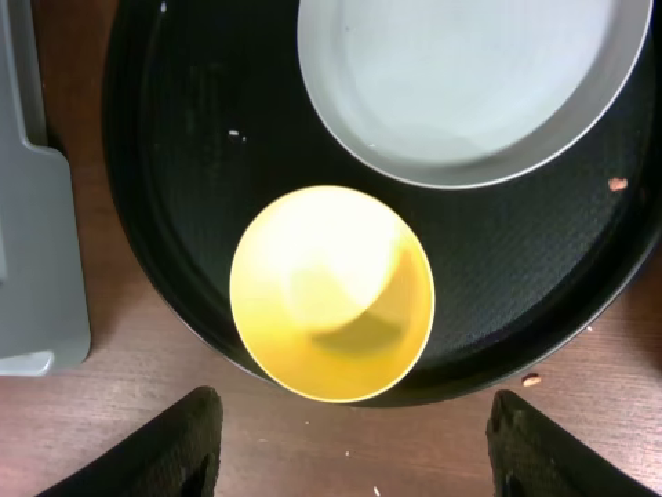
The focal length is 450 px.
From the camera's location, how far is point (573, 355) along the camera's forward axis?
256 mm

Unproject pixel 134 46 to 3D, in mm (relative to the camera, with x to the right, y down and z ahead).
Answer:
(-141, -146, 327)

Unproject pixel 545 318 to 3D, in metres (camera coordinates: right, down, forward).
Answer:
(0.126, 0.041, 0.256)

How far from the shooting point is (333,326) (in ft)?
0.952

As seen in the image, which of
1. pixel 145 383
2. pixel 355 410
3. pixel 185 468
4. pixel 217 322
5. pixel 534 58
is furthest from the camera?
pixel 145 383

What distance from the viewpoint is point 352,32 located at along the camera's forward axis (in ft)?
0.924

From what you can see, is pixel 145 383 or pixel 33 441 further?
pixel 33 441

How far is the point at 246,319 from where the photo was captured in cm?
27.5

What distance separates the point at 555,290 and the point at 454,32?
0.163 meters

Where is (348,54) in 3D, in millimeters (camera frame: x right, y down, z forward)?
(11, -123, 284)

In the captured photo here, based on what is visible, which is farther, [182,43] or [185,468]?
[182,43]

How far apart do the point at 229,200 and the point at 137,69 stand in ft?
0.391

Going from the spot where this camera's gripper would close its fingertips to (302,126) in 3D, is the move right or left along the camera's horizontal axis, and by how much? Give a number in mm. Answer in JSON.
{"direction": "left", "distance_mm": 23}

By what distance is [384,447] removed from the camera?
0.983 feet

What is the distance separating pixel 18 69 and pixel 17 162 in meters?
0.073

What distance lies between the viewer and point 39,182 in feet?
1.134

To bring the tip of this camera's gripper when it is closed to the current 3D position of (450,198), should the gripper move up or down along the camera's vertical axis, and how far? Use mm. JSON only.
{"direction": "up", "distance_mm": 65}

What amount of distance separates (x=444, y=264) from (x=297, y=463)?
7.06 inches

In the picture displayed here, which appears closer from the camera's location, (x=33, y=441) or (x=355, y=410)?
(x=355, y=410)

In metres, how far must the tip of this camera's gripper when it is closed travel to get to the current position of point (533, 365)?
0.193

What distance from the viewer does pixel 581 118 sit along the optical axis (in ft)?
0.788

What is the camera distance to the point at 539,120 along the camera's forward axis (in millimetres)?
250

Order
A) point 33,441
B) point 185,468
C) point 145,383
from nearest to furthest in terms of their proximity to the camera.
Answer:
1. point 185,468
2. point 145,383
3. point 33,441

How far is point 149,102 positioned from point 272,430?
0.257 m

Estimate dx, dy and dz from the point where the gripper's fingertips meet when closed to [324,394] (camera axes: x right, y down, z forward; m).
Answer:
(-0.007, 0.049, 0.162)

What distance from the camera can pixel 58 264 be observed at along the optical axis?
1.168 feet

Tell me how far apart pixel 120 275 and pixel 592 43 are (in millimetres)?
362
